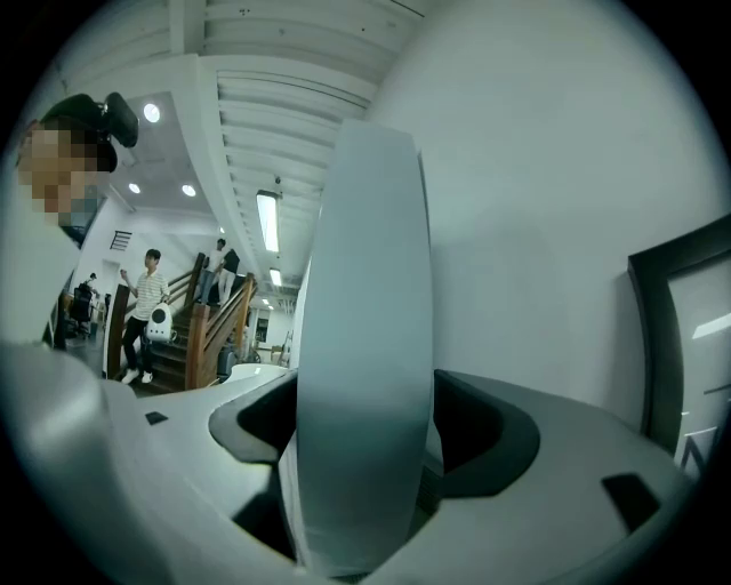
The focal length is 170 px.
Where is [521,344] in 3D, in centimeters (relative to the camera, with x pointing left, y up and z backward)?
(-10.1, -3.5, -8.7)

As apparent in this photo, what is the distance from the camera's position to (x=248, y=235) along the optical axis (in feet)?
8.04

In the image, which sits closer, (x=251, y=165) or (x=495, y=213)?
(x=495, y=213)

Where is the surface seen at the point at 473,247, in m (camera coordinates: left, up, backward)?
(-0.094, 0.037, -0.135)

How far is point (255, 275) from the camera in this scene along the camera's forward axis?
3714mm

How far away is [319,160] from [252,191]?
89.8 cm

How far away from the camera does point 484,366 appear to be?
4.22 inches

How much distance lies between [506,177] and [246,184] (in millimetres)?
2241

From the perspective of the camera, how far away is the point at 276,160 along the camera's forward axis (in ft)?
4.19

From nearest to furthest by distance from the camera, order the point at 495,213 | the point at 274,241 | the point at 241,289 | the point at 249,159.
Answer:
the point at 495,213 < the point at 249,159 < the point at 274,241 < the point at 241,289

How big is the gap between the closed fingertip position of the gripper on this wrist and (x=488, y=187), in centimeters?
18.6

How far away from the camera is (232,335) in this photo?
3127 mm

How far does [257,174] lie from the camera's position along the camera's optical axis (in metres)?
1.38

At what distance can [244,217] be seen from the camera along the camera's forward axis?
200.7 cm

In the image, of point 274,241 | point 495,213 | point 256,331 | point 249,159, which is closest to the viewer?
point 495,213

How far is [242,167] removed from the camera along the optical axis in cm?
127.5

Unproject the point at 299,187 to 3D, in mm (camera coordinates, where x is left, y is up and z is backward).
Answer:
(709, 1086, -1615)

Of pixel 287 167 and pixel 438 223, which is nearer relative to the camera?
pixel 438 223

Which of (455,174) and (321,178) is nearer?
(455,174)

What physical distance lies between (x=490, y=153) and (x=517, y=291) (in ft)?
0.44

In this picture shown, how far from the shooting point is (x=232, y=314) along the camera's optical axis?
2818 millimetres

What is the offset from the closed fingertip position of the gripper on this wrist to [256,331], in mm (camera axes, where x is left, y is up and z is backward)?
(2671, -972, -3621)

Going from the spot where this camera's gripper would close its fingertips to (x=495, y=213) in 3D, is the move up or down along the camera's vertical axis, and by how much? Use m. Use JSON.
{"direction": "up", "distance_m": 0.117}

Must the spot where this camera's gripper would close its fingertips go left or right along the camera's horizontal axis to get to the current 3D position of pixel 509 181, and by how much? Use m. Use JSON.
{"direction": "right", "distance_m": 0.124}

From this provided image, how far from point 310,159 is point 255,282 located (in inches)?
142.29

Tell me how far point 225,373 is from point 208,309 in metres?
1.52

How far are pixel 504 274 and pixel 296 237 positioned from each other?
277.0 centimetres
